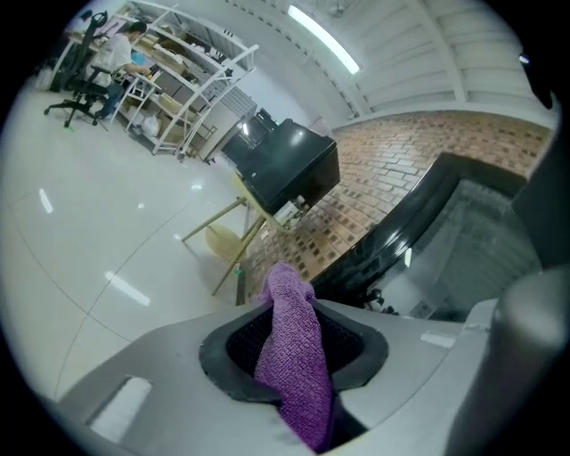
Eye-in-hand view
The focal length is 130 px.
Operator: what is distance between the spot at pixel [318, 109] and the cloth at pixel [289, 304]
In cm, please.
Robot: ~321 centimeters
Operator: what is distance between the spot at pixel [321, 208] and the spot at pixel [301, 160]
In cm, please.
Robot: ~45 centimeters
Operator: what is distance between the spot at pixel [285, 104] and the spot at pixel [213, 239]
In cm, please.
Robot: ~371 centimeters
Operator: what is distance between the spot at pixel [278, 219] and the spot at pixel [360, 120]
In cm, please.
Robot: ~226 centimeters
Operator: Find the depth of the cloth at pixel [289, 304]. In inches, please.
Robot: ~3 inches
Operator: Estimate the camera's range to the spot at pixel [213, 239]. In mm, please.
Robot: ~887 millimeters
